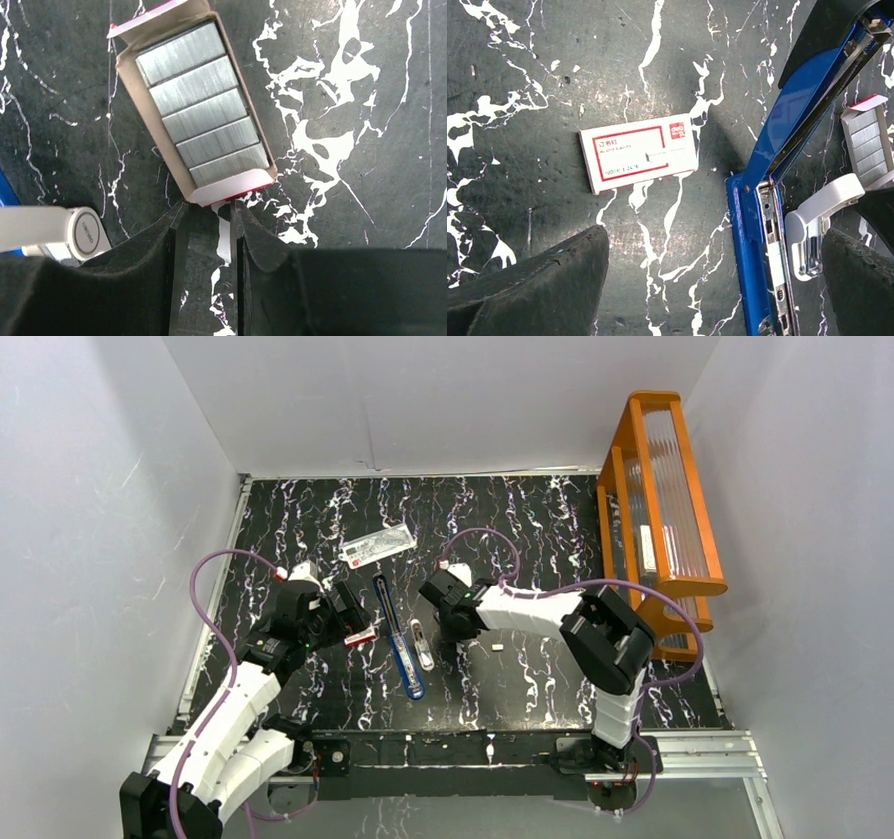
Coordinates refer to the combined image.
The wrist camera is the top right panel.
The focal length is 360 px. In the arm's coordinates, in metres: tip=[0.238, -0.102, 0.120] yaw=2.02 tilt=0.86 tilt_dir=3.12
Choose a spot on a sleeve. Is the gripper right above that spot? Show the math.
Sleeve: pixel (639, 151)
Going straight down, the gripper lands at: (642, 198)
Offset right in the picture ≈ -0.005 m
Offset up in the picture ≈ 0.033 m
Picture right, in the arm's axes = (cos(yaw), sin(yaw)) = (cos(2.02), sin(2.02)) = (-0.434, 0.901)
Picture up, in the arm's axes = (-sin(yaw), cos(yaw)) = (-0.901, -0.434)
Move = offset right × picture right + offset up × picture up = -0.005 × (-0.434, 0.901) + 0.033 × (-0.901, -0.434) = (-0.028, -0.019) m
New position = tip + move = (0.238, -0.102) + (-0.028, -0.019) = (0.210, -0.121) m
Length of the move = √((-0.028)² + (-0.019)²) = 0.034 m
Lined up (within 0.02 m)? 0.034 ≥ 0.02, so no
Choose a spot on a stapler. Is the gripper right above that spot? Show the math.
Stapler: pixel (790, 139)
Going straight down, the gripper lands at: (642, 198)
Offset right in the picture ≈ 0.072 m
Offset up in the picture ≈ 0.040 m
Picture right, in the arm's axes = (cos(yaw), sin(yaw)) = (cos(2.02), sin(2.02)) = (-0.434, 0.901)
Picture up, in the arm's axes = (-sin(yaw), cos(yaw)) = (-0.901, -0.434)
Move = offset right × picture right + offset up × picture up = 0.072 × (-0.434, 0.901) + 0.040 × (-0.901, -0.434) = (-0.067, 0.048) m
New position = tip + move = (0.238, -0.102) + (-0.067, 0.048) = (0.171, -0.054) m
Length of the move = √((-0.067)² + 0.048²) = 0.082 m
Lined up (within 0.02 m)? 0.082 ≥ 0.02, so no
